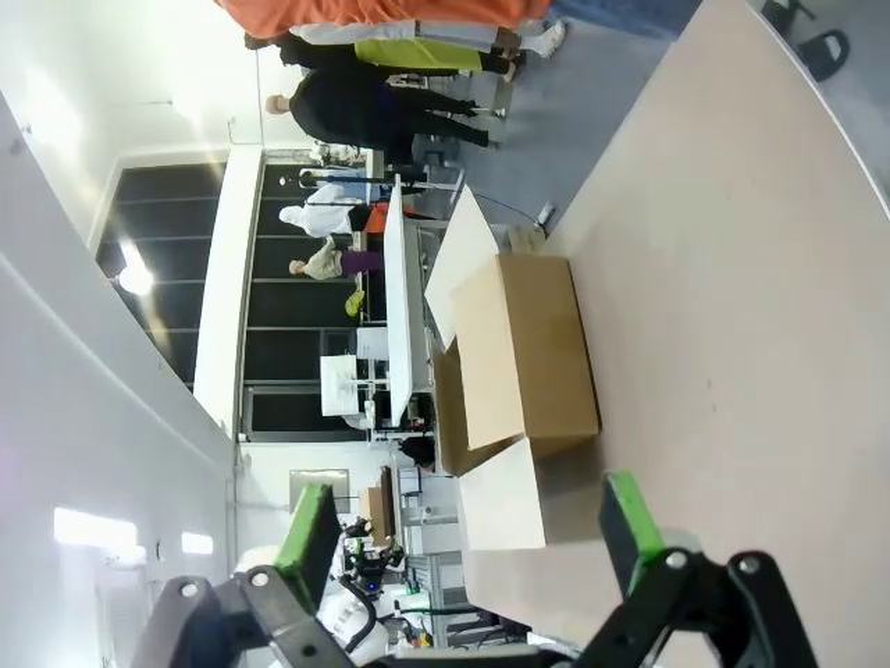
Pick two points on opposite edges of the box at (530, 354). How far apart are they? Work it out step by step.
Real span ≈ 17.5 cm
Endpoints: (460, 363), (586, 348)
Apparent span = √((586 − 460)² + (363 − 348)²) = 127 px
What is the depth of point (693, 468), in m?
0.43
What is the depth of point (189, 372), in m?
5.81
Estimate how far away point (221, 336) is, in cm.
605.5
